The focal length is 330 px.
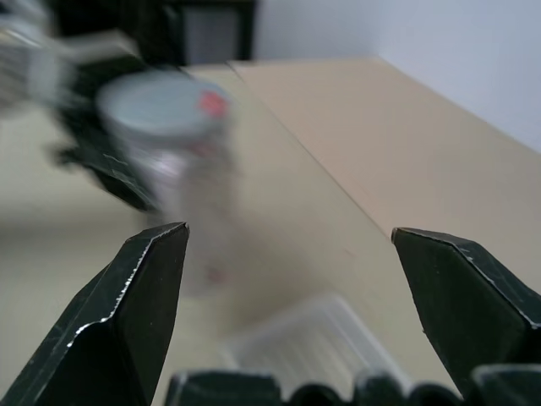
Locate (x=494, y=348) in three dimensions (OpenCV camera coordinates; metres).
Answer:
(0.043, 0.027, 0.062)

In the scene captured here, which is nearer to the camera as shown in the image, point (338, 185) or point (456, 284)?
point (456, 284)

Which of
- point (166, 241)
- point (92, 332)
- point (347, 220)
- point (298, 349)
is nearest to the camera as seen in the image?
point (92, 332)

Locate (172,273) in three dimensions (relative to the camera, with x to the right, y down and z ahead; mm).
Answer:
(-25, 18, 86)

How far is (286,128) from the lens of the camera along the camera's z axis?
54.7cm

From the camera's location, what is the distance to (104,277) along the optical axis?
0.065 m

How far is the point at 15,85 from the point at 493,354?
0.262 m

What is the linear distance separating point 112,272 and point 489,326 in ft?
0.243

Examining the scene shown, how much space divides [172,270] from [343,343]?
0.225 meters

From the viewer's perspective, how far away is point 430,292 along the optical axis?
0.269ft

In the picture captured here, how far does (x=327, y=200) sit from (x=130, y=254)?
368 millimetres

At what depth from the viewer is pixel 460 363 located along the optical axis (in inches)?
2.81

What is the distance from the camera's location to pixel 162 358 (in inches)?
3.03

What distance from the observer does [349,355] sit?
0.264 m

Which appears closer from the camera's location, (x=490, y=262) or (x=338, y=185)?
(x=490, y=262)

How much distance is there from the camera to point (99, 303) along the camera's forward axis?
5.9 cm

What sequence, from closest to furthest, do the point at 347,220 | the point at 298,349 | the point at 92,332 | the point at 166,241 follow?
the point at 92,332 → the point at 166,241 → the point at 298,349 → the point at 347,220

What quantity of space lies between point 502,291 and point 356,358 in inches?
9.02

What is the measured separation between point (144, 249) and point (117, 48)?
0.155 meters

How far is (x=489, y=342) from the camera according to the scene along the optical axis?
0.208ft

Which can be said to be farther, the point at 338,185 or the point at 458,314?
the point at 338,185

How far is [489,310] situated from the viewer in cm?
6.3

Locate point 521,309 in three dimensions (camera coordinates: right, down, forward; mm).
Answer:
(45, 19, 58)
